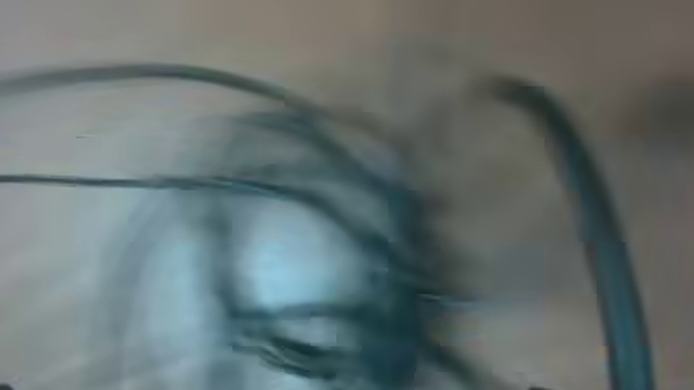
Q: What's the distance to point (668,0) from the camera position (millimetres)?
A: 156
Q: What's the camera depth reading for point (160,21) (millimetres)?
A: 265
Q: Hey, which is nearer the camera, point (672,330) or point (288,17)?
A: point (672,330)
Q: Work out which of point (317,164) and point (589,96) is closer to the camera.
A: point (589,96)
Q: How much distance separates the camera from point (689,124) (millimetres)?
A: 150
